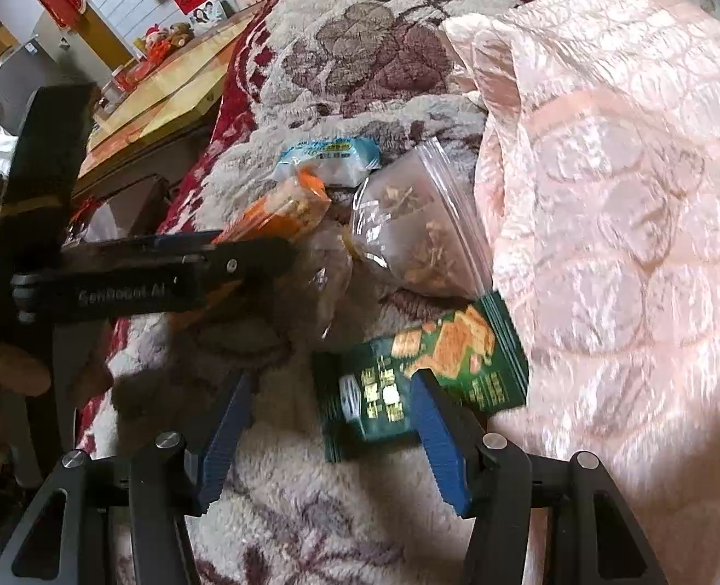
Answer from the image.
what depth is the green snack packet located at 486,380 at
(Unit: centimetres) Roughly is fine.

13 cm

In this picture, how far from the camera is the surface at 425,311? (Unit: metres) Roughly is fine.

0.17 m

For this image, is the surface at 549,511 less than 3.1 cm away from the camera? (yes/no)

No

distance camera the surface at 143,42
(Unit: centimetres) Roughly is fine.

149 cm

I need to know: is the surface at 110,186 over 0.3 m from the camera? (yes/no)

Yes

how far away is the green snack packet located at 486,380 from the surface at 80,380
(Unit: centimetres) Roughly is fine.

19 cm

